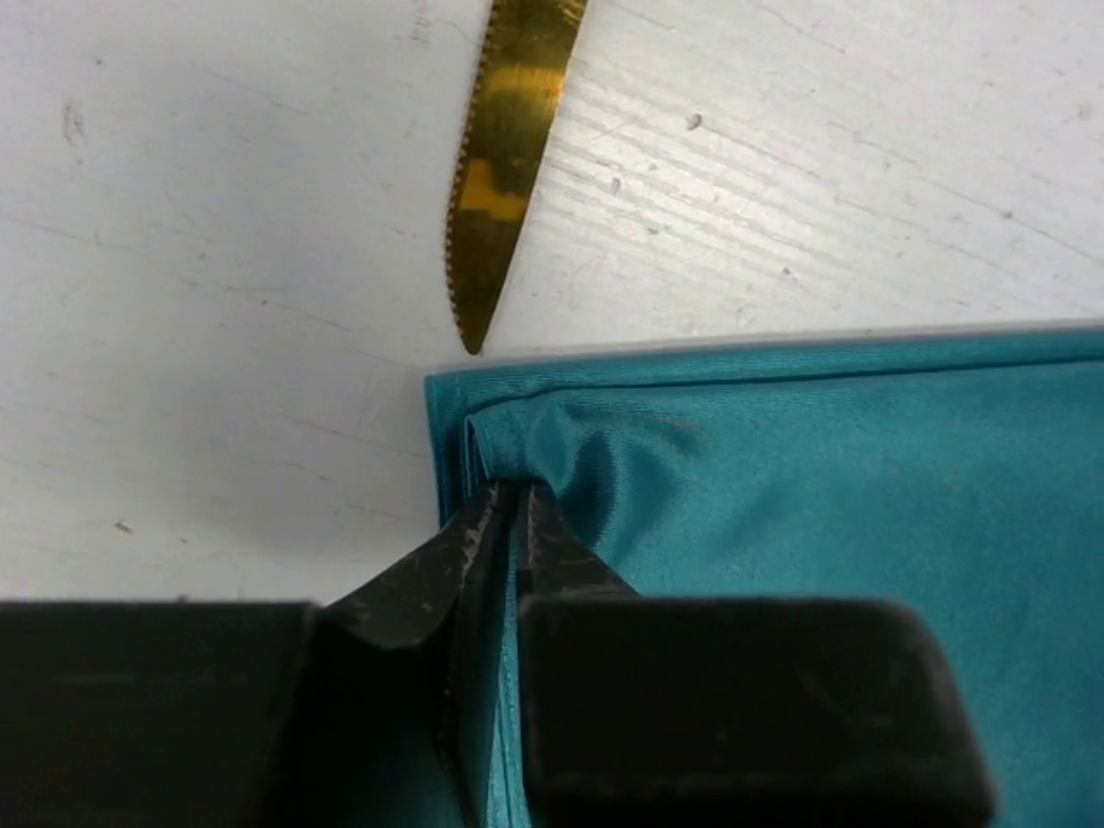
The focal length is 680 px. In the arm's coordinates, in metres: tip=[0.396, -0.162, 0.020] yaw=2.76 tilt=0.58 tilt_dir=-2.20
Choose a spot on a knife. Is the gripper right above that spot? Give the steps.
Knife: at (530, 33)
Spot straight below the gripper: (513, 490)
Offset right in the image ~ 0.003 m
Offset up in the image ~ 0.091 m
Image right, in the arm's axes = (cos(yaw), sin(yaw)) = (cos(2.76), sin(2.76)) = (-0.928, 0.372)
Image up, in the arm's axes = (-sin(yaw), cos(yaw)) = (-0.372, -0.928)
Move = offset right * image right + offset up * image up = 0.003 * (-0.928, 0.372) + 0.091 * (-0.372, -0.928) = (-0.037, -0.083) m
Target = tip + move = (0.396, -0.162) + (-0.037, -0.083) = (0.359, -0.245) m
Distance to move = sqrt((-0.037)**2 + (-0.083)**2) = 0.091 m
Lined up (within 0.02 m)? 0.091 >= 0.02, so no
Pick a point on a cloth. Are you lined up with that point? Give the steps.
Cloth: at (925, 473)
Spot straight below the gripper: (513, 490)
Offset right in the image ~ 0.100 m
Offset up in the image ~ -0.001 m
Image right, in the arm's axes = (cos(yaw), sin(yaw)) = (cos(2.76), sin(2.76)) = (-0.928, 0.372)
Image up, in the arm's axes = (-sin(yaw), cos(yaw)) = (-0.372, -0.928)
Move = offset right * image right + offset up * image up = 0.100 * (-0.928, 0.372) + (-0.001) * (-0.372, -0.928) = (-0.092, 0.038) m
Target = tip + move = (0.396, -0.162) + (-0.092, 0.038) = (0.304, -0.124) m
Distance to move = sqrt((-0.092)**2 + 0.038**2) = 0.100 m
Lined up (within 0.02 m)? 0.100 >= 0.02, so no
